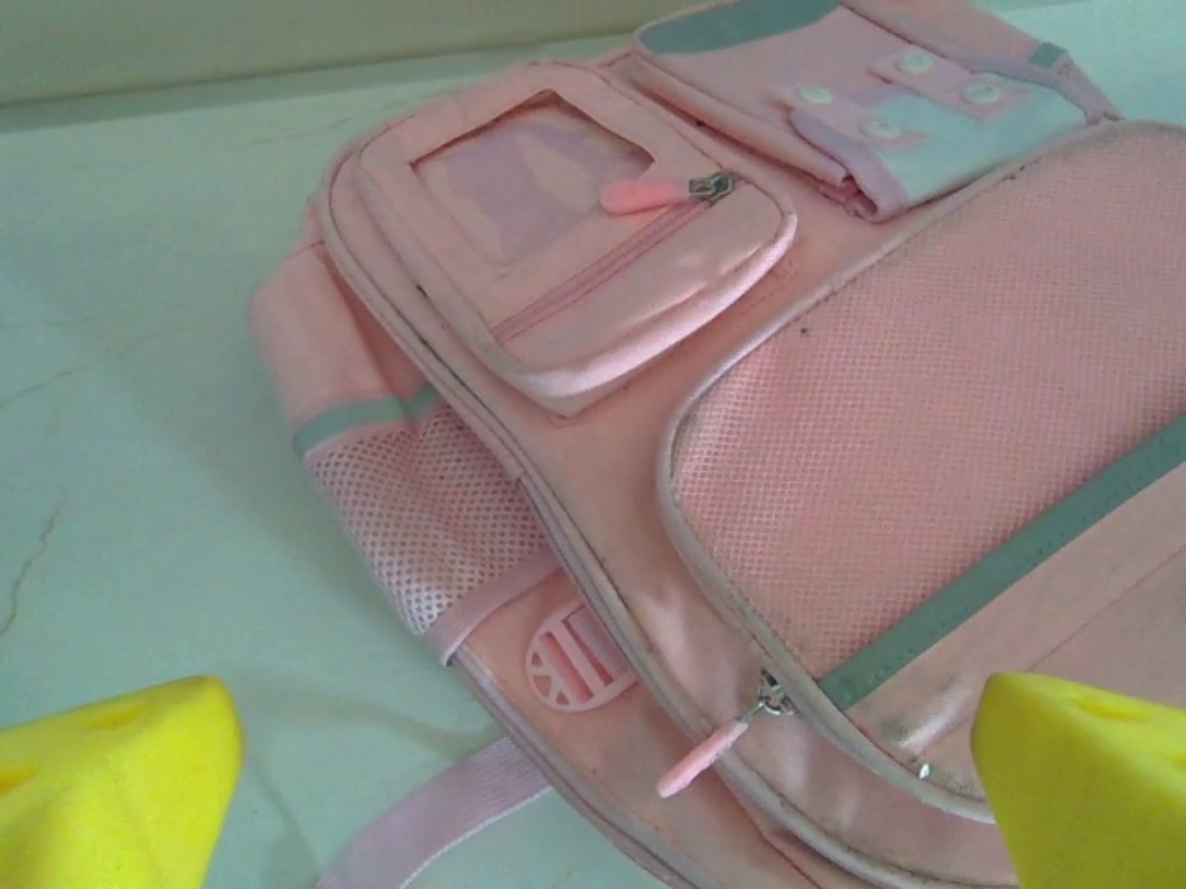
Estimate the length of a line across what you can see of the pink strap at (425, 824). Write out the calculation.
Actual size ≈ 2.4 cm
Opposite edges: (406, 796), (444, 851)
Size in the image = √((444 - 406)² + (851 - 796)²) = 67 px
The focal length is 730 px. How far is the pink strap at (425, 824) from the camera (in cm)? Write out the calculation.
Depth = focal length × actual size / size in the image = 730 × 2.4 / 67 = 26.1 cm
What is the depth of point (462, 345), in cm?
24.3
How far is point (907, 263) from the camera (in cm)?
22.8
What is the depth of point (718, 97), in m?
0.274
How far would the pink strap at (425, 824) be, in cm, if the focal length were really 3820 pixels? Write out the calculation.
Depth = focal length × actual size / size in the image = 3820 × 2.4 / 67 = 136.8 cm
